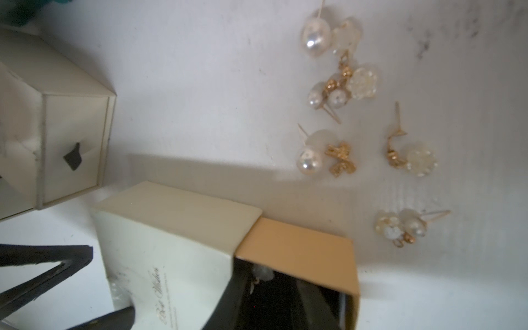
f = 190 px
### Relative to the TCP, is the earring at pixel (400, 228) off to the right?
(A) Yes (B) No
(A)

### depth from camera for the earring at pixel (400, 228)
(A) 4 cm (B) 2 cm (C) 9 cm (D) 18 cm
(C)

